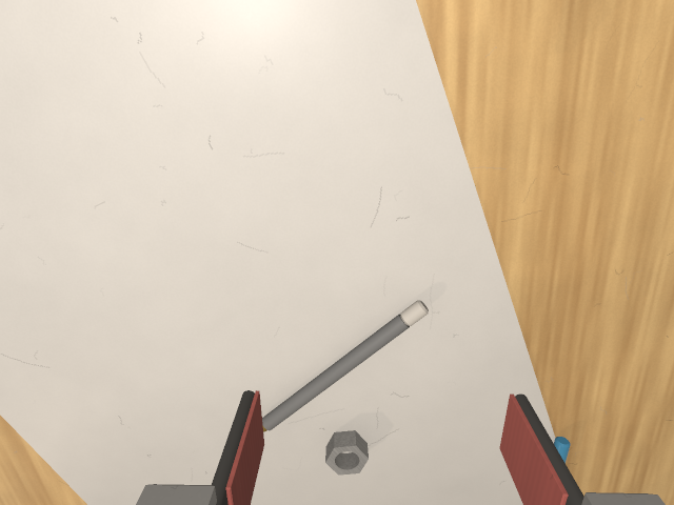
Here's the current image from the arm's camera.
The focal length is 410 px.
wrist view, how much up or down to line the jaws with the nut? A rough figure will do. 10cm down
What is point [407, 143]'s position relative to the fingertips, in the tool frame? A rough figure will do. 1cm right / 7cm up / 7cm forward
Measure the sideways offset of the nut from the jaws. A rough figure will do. 1cm left
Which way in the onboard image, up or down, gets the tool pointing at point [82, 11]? up
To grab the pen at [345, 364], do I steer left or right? left
